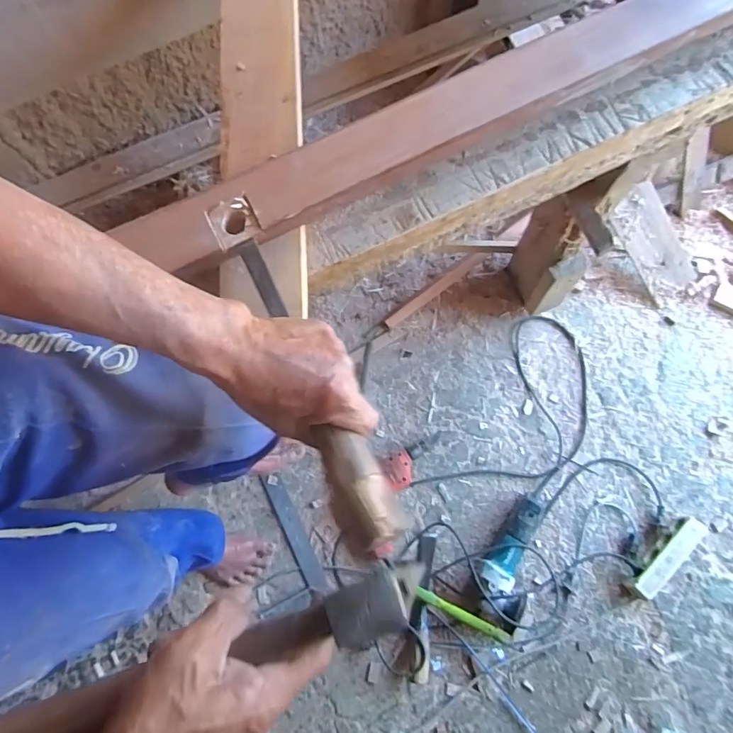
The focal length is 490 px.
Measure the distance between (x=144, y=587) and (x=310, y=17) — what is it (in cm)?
112.0

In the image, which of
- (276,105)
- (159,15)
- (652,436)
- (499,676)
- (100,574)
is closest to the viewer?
(276,105)

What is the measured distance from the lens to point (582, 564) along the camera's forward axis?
1.027 m

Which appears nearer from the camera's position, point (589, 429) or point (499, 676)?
point (499, 676)

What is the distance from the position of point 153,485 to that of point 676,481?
3.818 feet

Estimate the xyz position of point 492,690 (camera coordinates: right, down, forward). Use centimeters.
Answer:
(25.1, 64.6, 97.4)

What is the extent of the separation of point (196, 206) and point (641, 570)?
107.6 cm

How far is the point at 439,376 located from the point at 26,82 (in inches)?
35.19

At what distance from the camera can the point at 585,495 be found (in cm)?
107.0

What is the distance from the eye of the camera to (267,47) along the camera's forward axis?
0.499 metres

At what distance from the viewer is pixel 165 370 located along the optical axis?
16.37 inches

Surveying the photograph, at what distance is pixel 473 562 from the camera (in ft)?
3.347

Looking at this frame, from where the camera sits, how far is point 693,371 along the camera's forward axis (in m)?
1.127

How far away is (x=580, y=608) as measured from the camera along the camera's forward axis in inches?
39.74

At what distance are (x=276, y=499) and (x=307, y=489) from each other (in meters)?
0.072

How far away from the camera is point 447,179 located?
50.2 centimetres

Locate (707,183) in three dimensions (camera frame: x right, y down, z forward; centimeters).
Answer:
(82.8, -44.5, 118.3)

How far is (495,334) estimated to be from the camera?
1165mm

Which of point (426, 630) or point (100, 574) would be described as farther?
point (426, 630)

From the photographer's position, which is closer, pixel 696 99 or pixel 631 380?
pixel 696 99

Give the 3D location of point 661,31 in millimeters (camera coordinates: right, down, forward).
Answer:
(279, -317, 462)

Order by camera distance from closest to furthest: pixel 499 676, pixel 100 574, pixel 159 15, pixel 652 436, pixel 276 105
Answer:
pixel 276 105 → pixel 100 574 → pixel 159 15 → pixel 499 676 → pixel 652 436

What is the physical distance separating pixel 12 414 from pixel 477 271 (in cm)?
102.5
